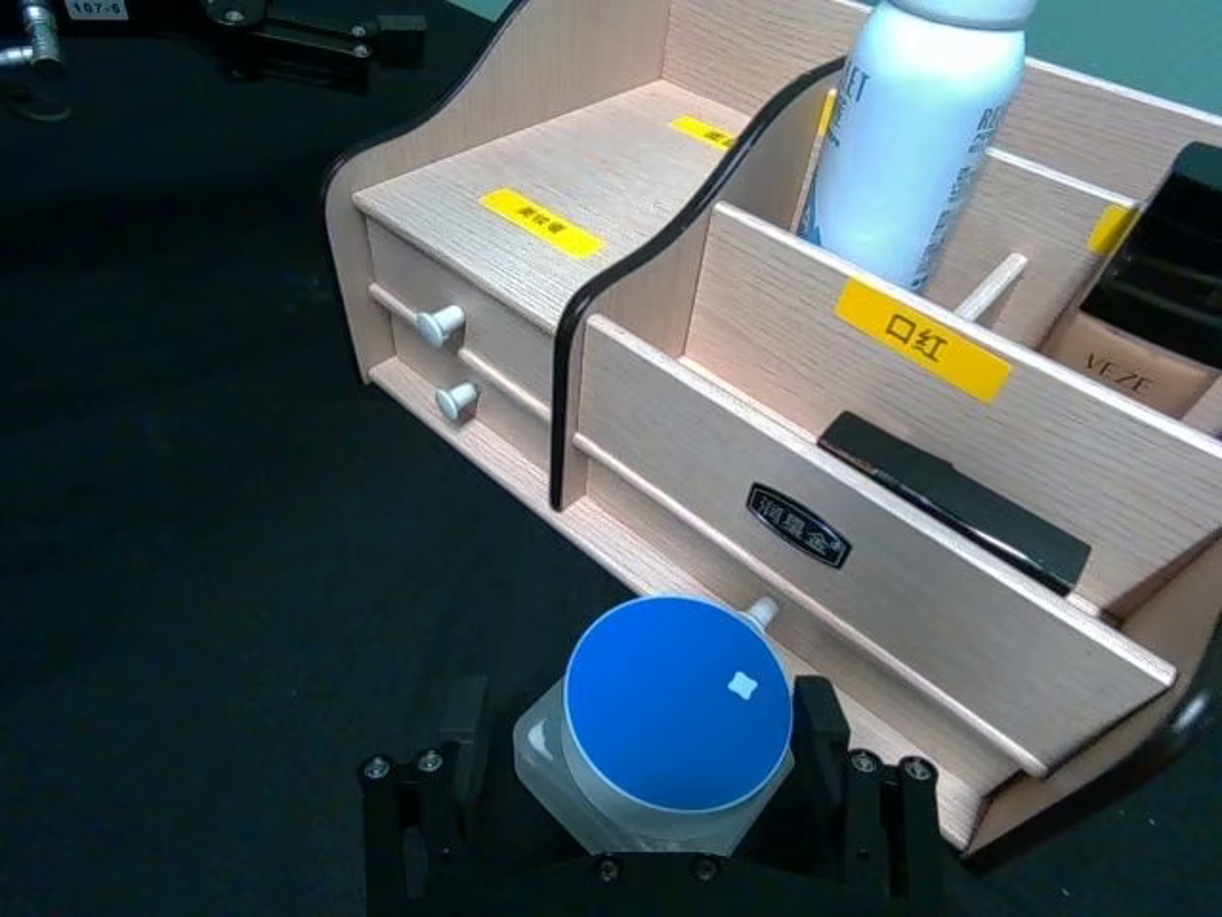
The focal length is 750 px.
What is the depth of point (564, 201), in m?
0.27
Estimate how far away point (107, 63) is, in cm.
50.7
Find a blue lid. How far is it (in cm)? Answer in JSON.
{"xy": [676, 688], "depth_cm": 17.9}
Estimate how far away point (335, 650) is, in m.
0.23
